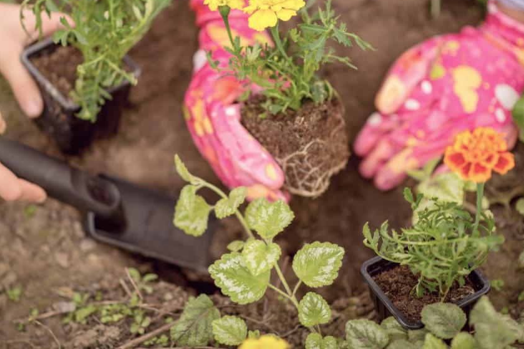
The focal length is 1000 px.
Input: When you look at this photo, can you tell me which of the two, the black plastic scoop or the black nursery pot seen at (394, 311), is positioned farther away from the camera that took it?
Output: I'd go with the black plastic scoop.
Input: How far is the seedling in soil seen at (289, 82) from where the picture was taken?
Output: That's 82.5 cm.
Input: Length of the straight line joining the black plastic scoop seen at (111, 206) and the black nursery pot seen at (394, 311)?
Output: My estimate is 27.8 cm.
